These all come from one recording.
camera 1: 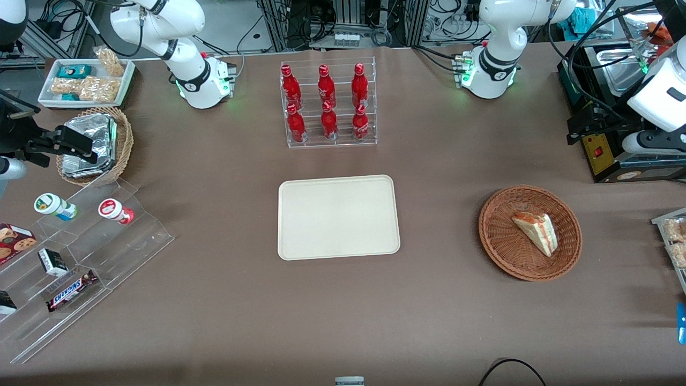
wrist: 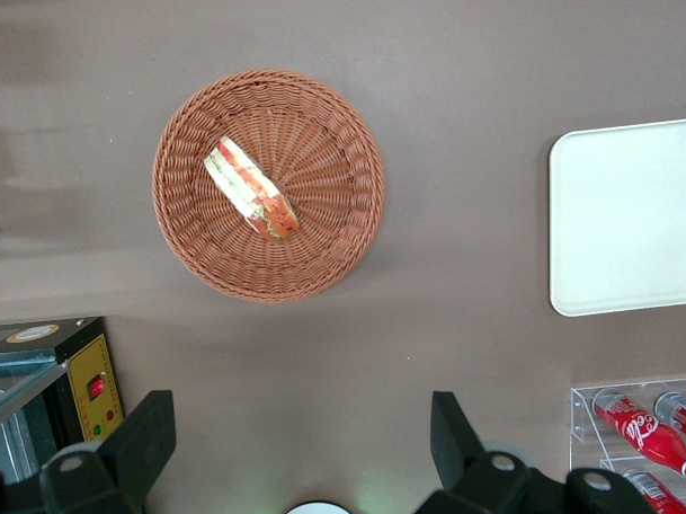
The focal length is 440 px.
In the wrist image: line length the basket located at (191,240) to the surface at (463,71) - 42.8 cm
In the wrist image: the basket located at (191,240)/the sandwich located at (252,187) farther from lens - the basket
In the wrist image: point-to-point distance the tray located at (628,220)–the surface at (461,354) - 30.7 cm
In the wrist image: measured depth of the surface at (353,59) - 57.4 cm
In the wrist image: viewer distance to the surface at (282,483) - 71.4 cm
